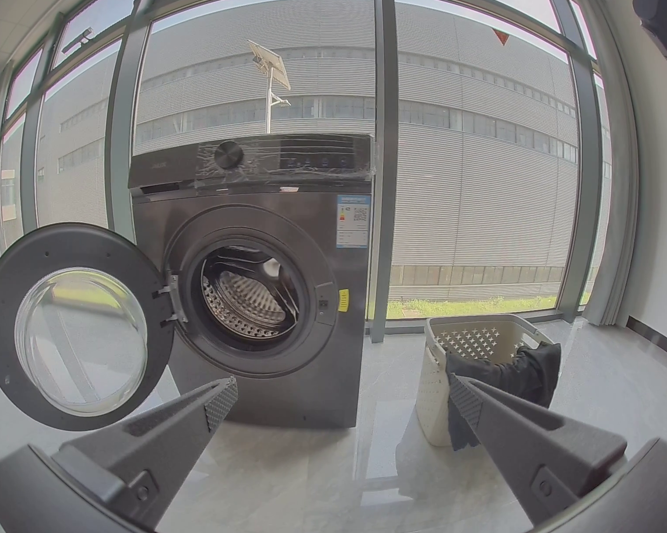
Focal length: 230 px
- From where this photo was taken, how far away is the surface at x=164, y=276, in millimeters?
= 515
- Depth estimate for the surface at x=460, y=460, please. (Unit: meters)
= 0.507
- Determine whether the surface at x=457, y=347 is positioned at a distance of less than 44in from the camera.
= yes
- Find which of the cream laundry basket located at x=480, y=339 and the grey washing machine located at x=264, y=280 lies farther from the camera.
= cream laundry basket
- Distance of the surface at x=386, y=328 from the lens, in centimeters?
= 122.9
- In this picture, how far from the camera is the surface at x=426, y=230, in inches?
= 44.1
